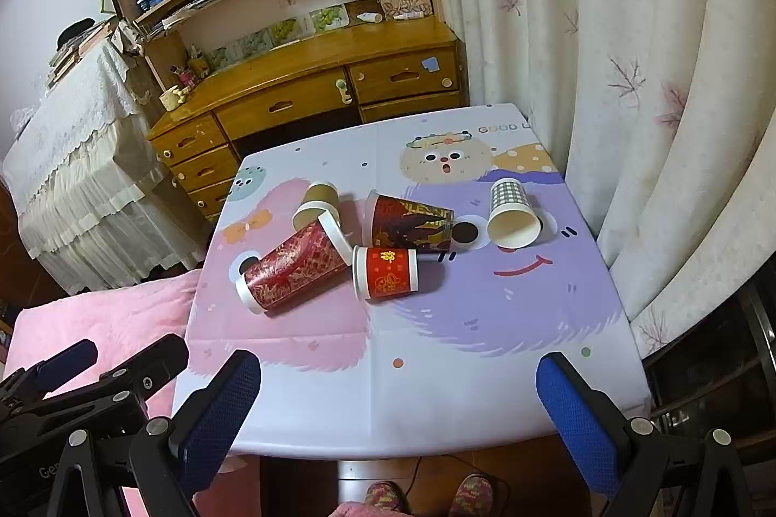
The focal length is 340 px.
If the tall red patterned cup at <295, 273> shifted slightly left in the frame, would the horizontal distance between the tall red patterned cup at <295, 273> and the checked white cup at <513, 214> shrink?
No.
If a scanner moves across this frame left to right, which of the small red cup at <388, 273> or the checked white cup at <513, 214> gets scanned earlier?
The small red cup.
